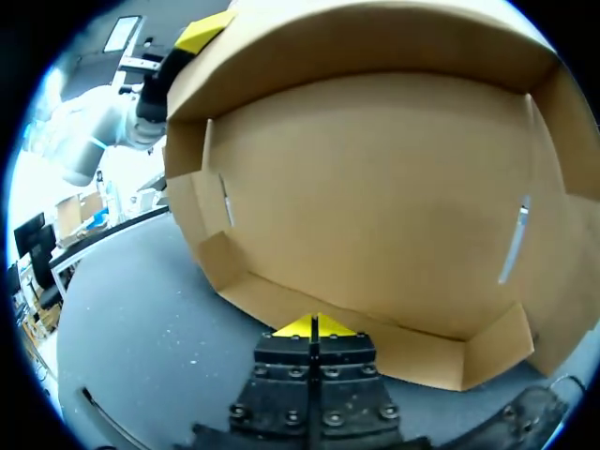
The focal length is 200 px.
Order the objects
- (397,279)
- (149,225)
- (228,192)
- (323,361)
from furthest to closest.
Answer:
(149,225) → (228,192) → (397,279) → (323,361)

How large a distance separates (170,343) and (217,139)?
15.0 cm

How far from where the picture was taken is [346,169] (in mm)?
86

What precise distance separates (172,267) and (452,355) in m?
0.28

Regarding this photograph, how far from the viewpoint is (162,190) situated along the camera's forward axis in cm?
166.3

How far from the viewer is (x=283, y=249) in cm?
13.2

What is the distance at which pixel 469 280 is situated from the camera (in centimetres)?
7.3

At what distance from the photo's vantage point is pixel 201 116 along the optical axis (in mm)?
101

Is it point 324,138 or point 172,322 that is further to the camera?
point 172,322

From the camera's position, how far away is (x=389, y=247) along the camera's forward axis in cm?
9.1

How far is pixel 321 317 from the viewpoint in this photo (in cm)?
10.4

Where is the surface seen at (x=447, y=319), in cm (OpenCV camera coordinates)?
(7.6, 4.5, 8.6)

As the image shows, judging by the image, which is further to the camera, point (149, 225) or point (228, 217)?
point (149, 225)

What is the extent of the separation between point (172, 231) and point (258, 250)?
33.3 cm

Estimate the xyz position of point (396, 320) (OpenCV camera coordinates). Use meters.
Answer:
(0.051, 0.049, 0.106)

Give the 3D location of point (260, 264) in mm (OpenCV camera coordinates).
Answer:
(-43, 20, 155)

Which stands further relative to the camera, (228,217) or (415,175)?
(228,217)

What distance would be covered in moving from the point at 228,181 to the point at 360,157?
0.324ft

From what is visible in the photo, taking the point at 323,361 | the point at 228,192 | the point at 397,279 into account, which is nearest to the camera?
the point at 323,361

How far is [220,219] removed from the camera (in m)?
0.16

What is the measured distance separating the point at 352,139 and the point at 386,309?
0.10 m

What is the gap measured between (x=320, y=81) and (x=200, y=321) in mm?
168

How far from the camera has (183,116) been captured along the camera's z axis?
89mm
